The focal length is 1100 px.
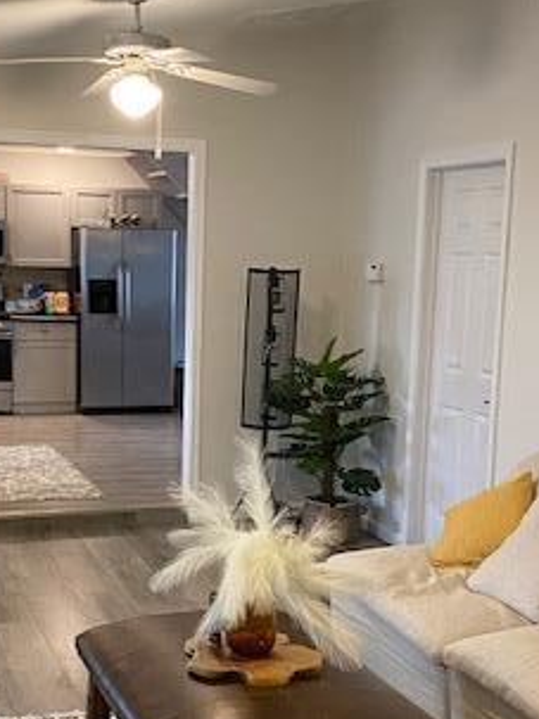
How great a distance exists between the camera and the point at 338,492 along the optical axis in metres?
6.42

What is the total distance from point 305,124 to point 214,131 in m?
0.53

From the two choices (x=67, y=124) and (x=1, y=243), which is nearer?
(x=67, y=124)

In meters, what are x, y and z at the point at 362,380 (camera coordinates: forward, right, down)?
(6.03, 0.49, 0.12)

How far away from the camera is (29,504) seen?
6.47m

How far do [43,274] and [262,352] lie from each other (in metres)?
4.87

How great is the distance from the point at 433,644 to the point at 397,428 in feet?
8.47

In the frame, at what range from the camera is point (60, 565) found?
5352mm

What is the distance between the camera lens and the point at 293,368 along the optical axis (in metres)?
6.25

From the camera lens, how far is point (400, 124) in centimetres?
594

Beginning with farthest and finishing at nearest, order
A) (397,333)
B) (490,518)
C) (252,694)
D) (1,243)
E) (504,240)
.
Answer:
(1,243) → (397,333) → (504,240) → (490,518) → (252,694)

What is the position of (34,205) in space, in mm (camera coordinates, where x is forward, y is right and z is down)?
(10316, -2209, -1447)

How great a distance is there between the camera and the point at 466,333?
5.38 m

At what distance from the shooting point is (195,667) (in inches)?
105

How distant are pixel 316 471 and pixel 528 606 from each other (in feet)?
8.07

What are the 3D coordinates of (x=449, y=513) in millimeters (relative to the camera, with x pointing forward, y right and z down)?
(4252, 684, 592)

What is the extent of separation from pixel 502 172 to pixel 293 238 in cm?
163

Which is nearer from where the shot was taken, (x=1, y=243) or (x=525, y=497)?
(x=525, y=497)

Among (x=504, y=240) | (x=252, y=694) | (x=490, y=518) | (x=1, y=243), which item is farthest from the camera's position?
(x=1, y=243)

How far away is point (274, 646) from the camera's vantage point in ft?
9.09

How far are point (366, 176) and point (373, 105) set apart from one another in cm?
38

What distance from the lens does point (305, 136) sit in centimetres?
644

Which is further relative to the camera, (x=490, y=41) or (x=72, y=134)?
(x=72, y=134)
